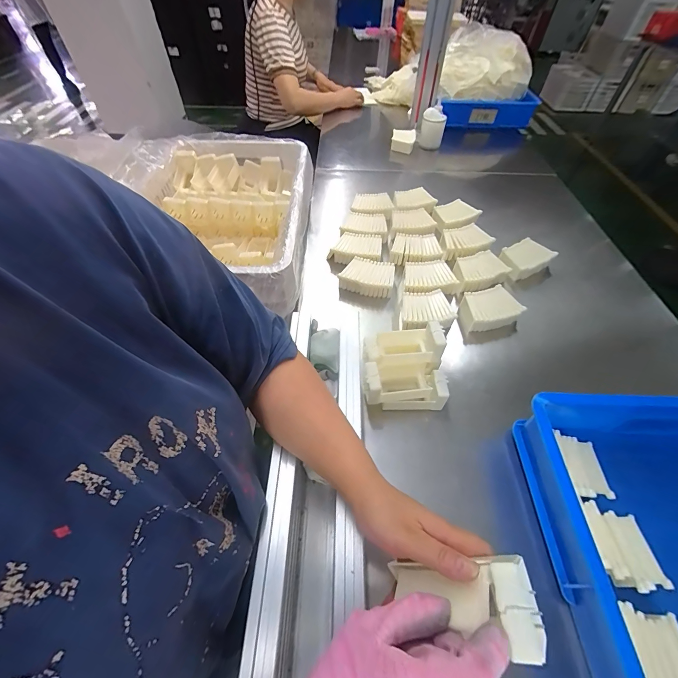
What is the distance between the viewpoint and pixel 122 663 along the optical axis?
0.547 ft

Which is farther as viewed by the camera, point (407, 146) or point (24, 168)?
point (407, 146)

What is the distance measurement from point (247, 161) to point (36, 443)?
0.906m

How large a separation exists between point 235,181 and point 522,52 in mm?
1284

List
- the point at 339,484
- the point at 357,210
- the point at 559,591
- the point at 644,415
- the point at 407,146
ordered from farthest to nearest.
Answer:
the point at 407,146, the point at 357,210, the point at 644,415, the point at 559,591, the point at 339,484

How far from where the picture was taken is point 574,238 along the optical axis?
1103mm

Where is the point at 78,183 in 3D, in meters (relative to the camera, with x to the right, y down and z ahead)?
(-0.144, -0.086, 0.177)

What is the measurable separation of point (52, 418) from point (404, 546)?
0.244m

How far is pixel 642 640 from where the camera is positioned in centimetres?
33.4

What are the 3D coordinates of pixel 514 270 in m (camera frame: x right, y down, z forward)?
(0.391, -0.152, 0.713)

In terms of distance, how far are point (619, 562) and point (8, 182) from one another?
2.071 feet

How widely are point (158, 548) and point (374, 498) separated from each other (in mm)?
160

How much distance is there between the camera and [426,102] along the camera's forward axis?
1.229 metres

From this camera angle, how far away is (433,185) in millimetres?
1237

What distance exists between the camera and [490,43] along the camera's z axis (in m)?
1.275

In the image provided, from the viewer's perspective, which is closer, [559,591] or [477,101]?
[559,591]

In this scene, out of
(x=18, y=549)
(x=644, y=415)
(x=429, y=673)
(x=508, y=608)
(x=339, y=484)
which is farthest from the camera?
(x=644, y=415)

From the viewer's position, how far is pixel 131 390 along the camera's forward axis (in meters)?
0.186

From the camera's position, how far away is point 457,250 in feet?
2.468

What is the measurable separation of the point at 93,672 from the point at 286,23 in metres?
1.733

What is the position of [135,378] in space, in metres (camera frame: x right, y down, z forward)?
(-0.119, 0.023, 0.187)

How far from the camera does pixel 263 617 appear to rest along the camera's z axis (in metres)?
0.280

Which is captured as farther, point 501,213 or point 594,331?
point 501,213
